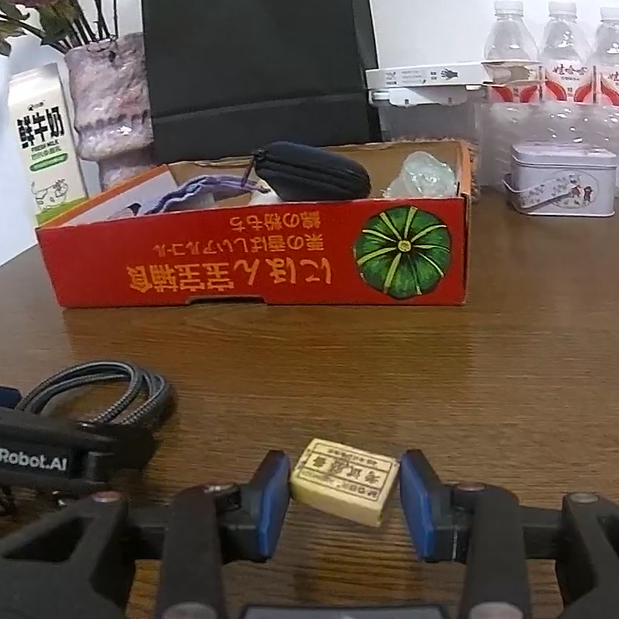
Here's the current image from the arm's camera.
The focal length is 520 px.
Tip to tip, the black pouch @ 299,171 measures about 7 cm.
